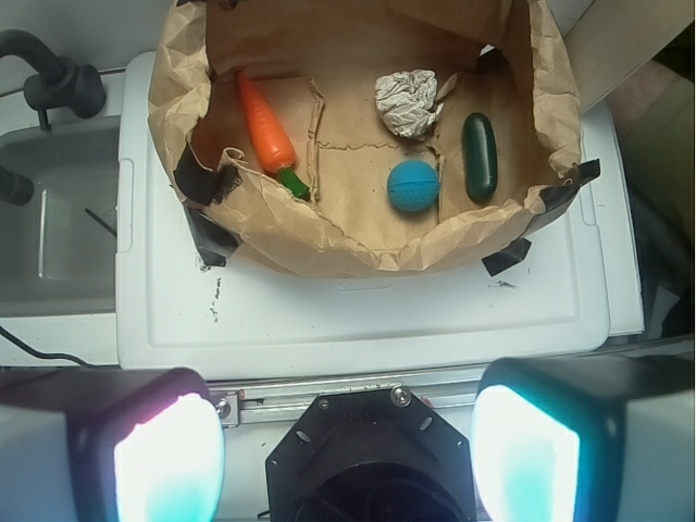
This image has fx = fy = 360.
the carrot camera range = 279 mm
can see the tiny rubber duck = no
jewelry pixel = can't see any jewelry
